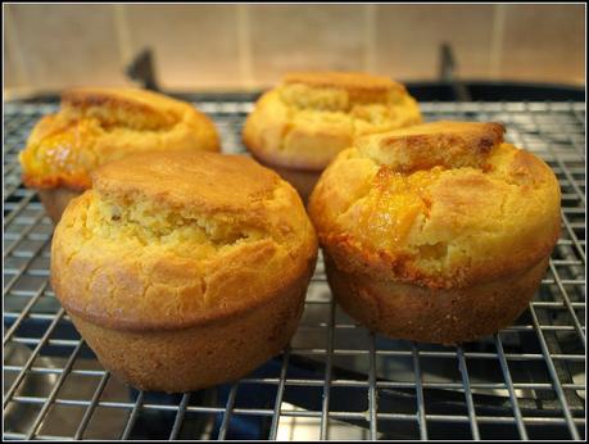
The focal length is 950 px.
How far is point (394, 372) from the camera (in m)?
0.292
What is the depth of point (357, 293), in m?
0.284
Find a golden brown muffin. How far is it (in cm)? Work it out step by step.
Pixel: (185, 267)
Endpoints: (51, 282), (316, 252)
Apparent size = √((316 - 51)² + (282 - 252)²) = 267 px
True size ≈ 7.4 cm
Depth = focal length × true size / apparent size = 950 × 7.4 / 267 = 26.3 cm
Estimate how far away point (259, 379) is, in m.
0.276
